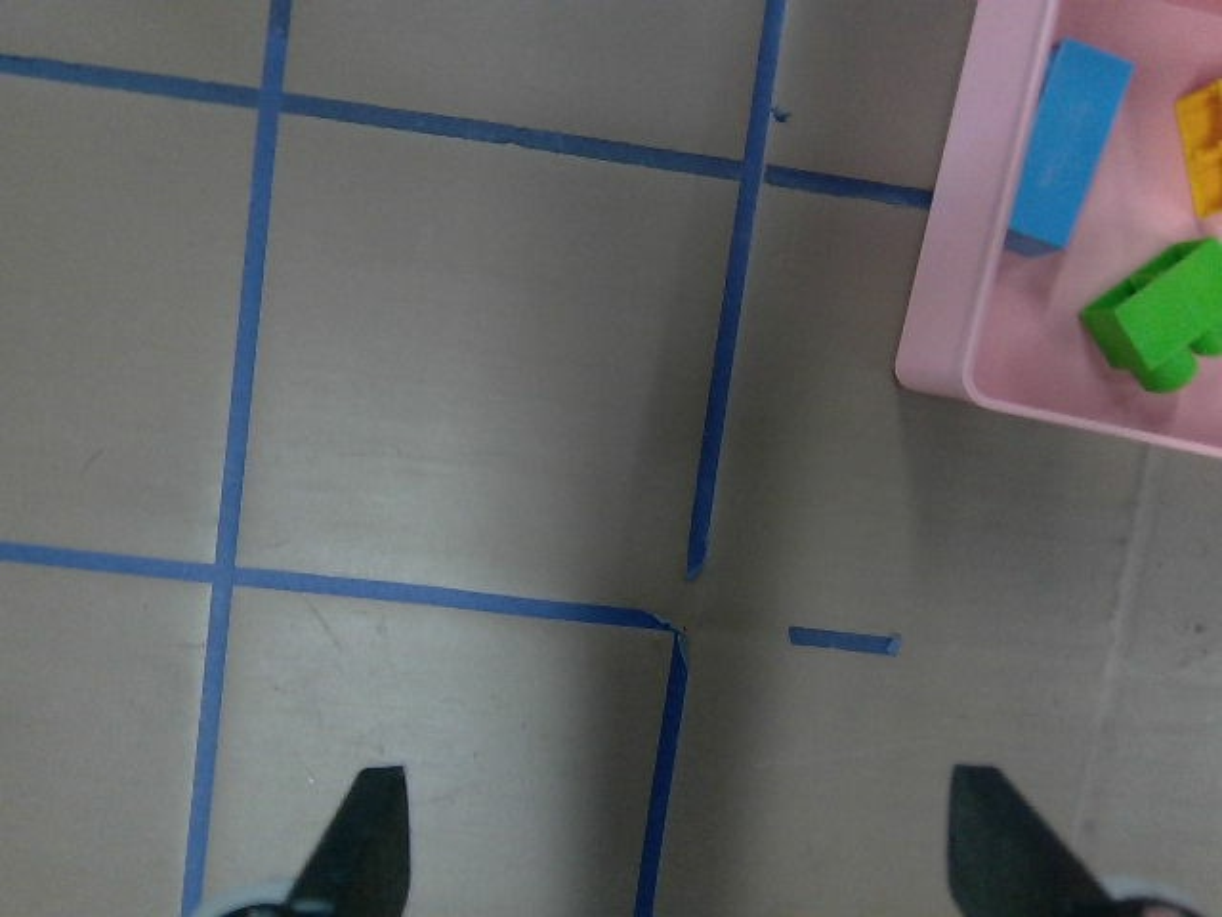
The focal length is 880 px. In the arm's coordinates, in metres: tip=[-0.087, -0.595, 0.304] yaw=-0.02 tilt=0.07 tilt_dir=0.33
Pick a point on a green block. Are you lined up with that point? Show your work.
Green block: pixel (1159, 316)
Spot straight below the gripper: (602, 524)
Offset right in the image ≈ 0.275 m
Offset up in the image ≈ 0.104 m
Image right, in the arm's axes = (cos(yaw), sin(yaw)) = (cos(-0.02), sin(-0.02)) = (1.000, -0.020)
Image up, in the arm's axes = (-sin(yaw), cos(yaw)) = (0.020, 1.000)
Move = offset right × image right + offset up × image up = 0.275 × (1.000, -0.020) + 0.104 × (0.020, 1.000) = (0.277, 0.098) m
New position = tip + move = (-0.087, -0.595) + (0.277, 0.098) = (0.190, -0.497) m
Distance to move = √(0.277² + 0.098²) = 0.294 m
Lined up (within 0.02 m)? 0.294 ≥ 0.02, so no
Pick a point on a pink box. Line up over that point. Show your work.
Pink box: pixel (1033, 362)
Spot straight below the gripper: (602, 524)
Offset right in the image ≈ 0.229 m
Offset up in the image ≈ 0.083 m
Image right, in the arm's axes = (cos(yaw), sin(yaw)) = (cos(-0.02), sin(-0.02)) = (1.000, -0.020)
Image up, in the arm's axes = (-sin(yaw), cos(yaw)) = (0.020, 1.000)
Move = offset right × image right + offset up × image up = 0.229 × (1.000, -0.020) + 0.083 × (0.020, 1.000) = (0.231, 0.078) m
New position = tip + move = (-0.087, -0.595) + (0.231, 0.078) = (0.144, -0.517) m
Distance to move = √(0.231² + 0.078²) = 0.244 m
Lined up to begin with (within 0.02 m)? 0.244 ≥ 0.02, so no
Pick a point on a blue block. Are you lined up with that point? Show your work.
Blue block: pixel (1089, 77)
Spot straight below the gripper: (602, 524)
Offset right in the image ≈ 0.233 m
Offset up in the image ≈ 0.217 m
Image right, in the arm's axes = (cos(yaw), sin(yaw)) = (cos(-0.02), sin(-0.02)) = (1.000, -0.020)
Image up, in the arm's axes = (-sin(yaw), cos(yaw)) = (0.020, 1.000)
Move = offset right × image right + offset up × image up = 0.233 × (1.000, -0.020) + 0.217 × (0.020, 1.000) = (0.237, 0.212) m
New position = tip + move = (-0.087, -0.595) + (0.237, 0.212) = (0.150, -0.383) m
Distance to move = √(0.237² + 0.212²) = 0.318 m
Lined up (within 0.02 m)? 0.318 ≥ 0.02, so no
